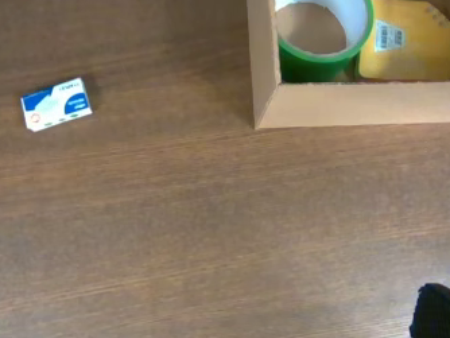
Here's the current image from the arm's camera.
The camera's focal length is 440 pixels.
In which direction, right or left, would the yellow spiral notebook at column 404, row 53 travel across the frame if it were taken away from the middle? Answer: Right.
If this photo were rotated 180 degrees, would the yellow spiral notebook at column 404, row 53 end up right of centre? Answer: No.
